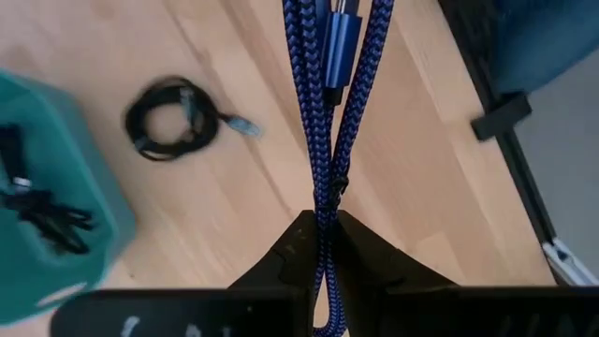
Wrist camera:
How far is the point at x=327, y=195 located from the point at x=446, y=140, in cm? 26.8 cm
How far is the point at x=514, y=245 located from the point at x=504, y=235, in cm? 1.8 cm
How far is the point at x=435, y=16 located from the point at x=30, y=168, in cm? 43.8 cm
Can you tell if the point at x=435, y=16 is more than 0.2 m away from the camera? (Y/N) Y
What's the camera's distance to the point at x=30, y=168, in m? 0.309 m
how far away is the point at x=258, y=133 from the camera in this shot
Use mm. 316 mm
